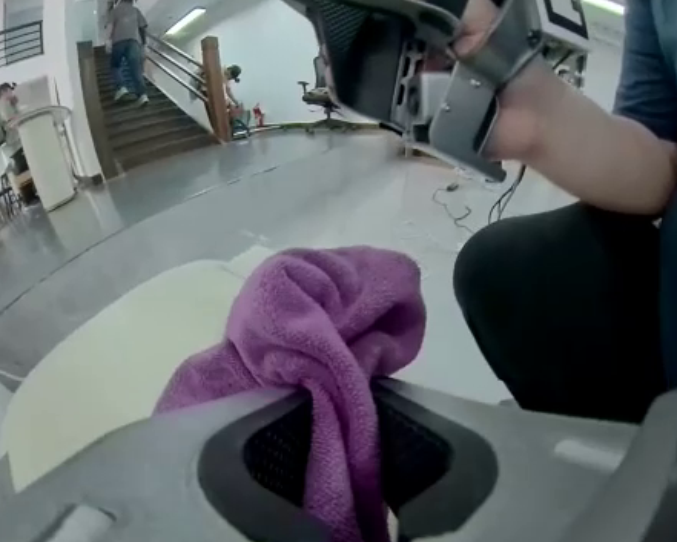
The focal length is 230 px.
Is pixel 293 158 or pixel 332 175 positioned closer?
pixel 293 158

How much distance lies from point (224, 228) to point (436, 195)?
1309 millimetres

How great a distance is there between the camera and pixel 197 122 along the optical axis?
248.8 centimetres

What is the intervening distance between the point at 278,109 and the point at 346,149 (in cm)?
252.0

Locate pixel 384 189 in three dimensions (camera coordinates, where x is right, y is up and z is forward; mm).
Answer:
(320, 570, 1546)

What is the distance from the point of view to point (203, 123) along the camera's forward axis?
99.63 inches

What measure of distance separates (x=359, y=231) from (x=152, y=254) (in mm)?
845

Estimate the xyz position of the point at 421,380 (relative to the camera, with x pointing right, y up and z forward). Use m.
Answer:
(0.184, -0.246, 0.476)

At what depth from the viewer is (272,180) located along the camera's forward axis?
1.079m

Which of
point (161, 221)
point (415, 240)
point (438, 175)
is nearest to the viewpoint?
point (161, 221)

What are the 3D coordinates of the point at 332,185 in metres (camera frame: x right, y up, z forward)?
(-0.044, 0.578, 1.498)

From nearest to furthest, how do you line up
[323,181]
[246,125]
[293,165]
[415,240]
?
[415,240] < [293,165] < [323,181] < [246,125]

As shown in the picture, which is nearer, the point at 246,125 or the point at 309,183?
the point at 309,183

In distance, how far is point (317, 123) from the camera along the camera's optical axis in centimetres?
276.8

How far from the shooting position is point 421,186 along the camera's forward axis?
1.624 metres

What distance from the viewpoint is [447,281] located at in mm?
749

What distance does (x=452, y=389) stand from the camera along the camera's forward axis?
44.9cm

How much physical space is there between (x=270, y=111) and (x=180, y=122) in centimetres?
145.6

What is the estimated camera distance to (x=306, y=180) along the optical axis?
4.203 feet

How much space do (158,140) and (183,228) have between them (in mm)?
2327

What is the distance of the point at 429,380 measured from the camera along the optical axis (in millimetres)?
474

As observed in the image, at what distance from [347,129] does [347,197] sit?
1806 millimetres
